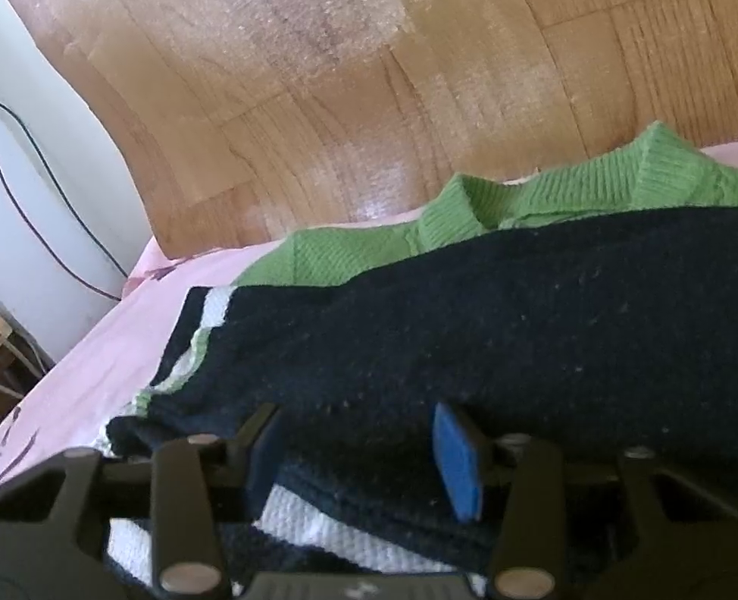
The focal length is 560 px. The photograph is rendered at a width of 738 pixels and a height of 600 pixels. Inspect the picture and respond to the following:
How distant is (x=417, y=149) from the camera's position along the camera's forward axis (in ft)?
0.981

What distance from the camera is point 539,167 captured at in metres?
0.264

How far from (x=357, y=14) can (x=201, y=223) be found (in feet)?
0.836

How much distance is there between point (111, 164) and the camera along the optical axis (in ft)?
1.693

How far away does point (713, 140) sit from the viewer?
199 millimetres

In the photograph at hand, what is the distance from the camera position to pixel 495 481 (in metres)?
0.089

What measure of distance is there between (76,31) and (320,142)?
23.8cm

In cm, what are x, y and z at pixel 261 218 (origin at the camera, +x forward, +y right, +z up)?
(41.3, -8.0, 6.0)

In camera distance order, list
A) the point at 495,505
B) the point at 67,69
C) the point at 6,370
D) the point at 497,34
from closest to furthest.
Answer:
the point at 495,505 < the point at 497,34 < the point at 67,69 < the point at 6,370

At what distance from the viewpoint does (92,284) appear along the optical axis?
24.34 inches

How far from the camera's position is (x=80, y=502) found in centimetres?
7.1

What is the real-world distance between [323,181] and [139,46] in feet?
0.560

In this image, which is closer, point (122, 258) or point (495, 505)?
point (495, 505)

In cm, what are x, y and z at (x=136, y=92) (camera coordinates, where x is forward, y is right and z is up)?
(38.9, -17.9, 15.9)

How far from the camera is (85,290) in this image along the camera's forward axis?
0.612 meters

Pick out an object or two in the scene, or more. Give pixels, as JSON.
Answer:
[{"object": "pink sheet", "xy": [82, 372]}, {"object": "folded knit sweater", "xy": [560, 326]}]

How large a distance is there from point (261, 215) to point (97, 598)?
373 millimetres
